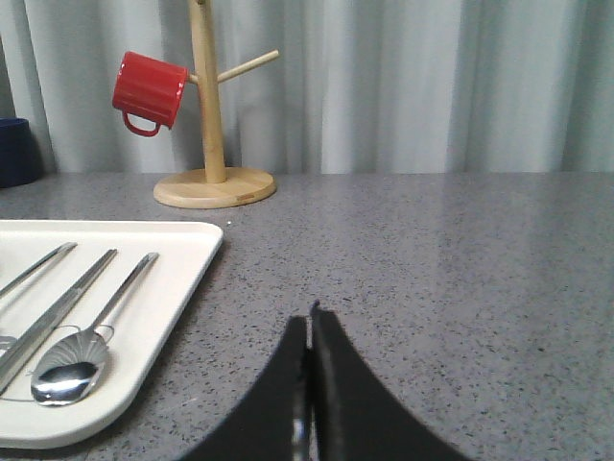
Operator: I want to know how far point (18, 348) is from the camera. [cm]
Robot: It's 28.7 centimeters away.
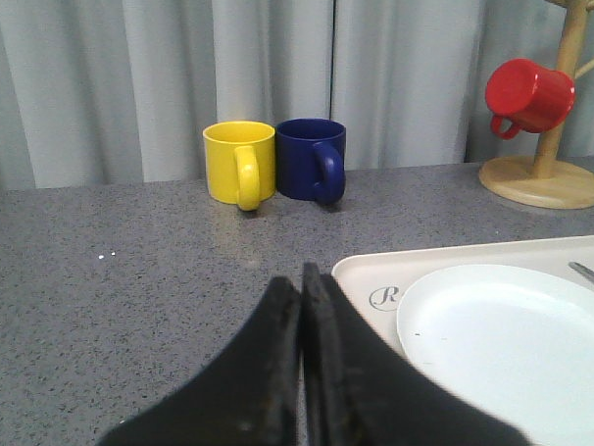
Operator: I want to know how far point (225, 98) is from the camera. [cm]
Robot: It's 61.4 centimeters away.
